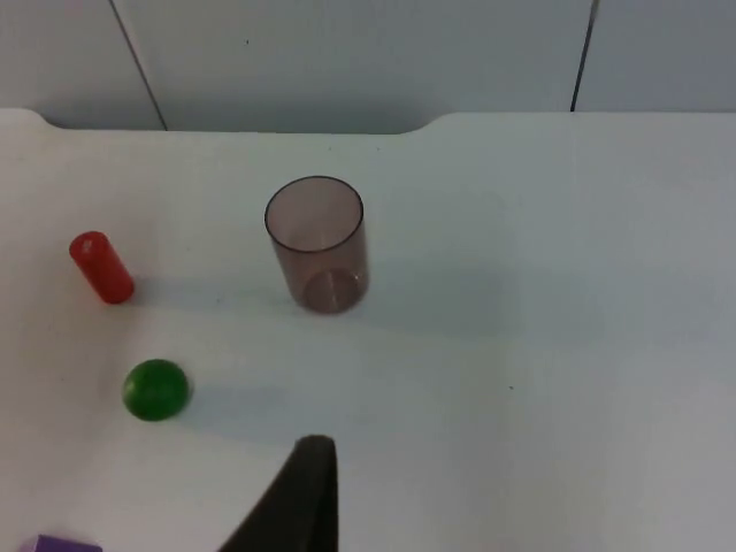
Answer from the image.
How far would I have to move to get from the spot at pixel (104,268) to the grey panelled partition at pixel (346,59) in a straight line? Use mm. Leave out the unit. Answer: 286
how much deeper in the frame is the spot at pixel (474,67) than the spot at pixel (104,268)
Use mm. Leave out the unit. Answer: 91
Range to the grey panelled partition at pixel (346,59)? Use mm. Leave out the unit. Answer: 642
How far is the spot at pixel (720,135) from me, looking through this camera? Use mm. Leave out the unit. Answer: 635
